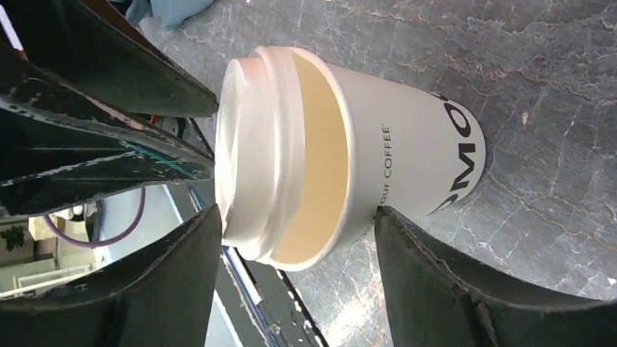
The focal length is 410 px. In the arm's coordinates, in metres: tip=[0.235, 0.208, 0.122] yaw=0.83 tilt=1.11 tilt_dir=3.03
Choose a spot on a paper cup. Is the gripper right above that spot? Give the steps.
Paper cup: at (376, 172)
Going straight down, the gripper lands at: (297, 213)
Offset right in the image: about 0.017 m
Offset up in the image: about 0.016 m
Image right, in the arm's axes = (cos(yaw), sin(yaw)) = (cos(0.83), sin(0.83)) = (0.675, 0.738)
Image up, in the arm's axes = (-sin(yaw), cos(yaw)) = (-0.738, 0.675)
Move = offset right * image right + offset up * image up = 0.017 * (0.675, 0.738) + 0.016 * (-0.738, 0.675) = (0.000, 0.023) m
New position = tip + move = (0.235, 0.208) + (0.000, 0.023) = (0.235, 0.231) m
Distance to move = sqrt(0.000^2 + 0.023^2) = 0.023 m
Lined up (within 0.02 m)? 0.023 >= 0.02, so no
